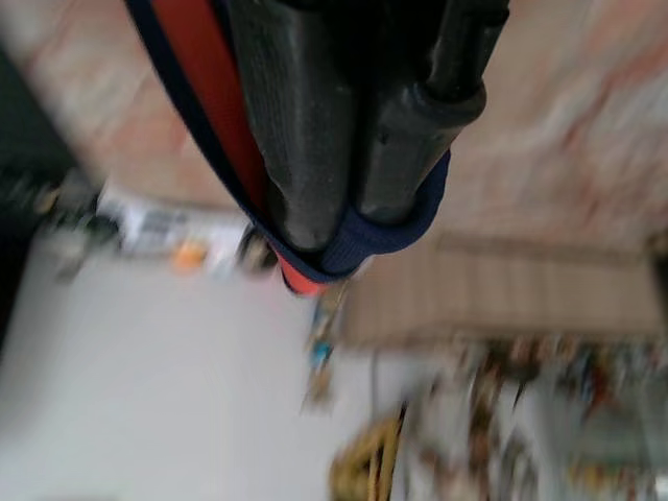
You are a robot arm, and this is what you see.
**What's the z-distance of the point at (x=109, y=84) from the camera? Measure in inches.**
13.3

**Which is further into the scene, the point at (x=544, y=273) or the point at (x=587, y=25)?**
point at (x=544, y=273)

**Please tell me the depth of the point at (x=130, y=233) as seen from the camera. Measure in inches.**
41.3

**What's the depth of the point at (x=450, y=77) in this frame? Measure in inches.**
3.3

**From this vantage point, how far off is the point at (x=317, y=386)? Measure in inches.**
47.1

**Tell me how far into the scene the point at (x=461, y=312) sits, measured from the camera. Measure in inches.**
31.4

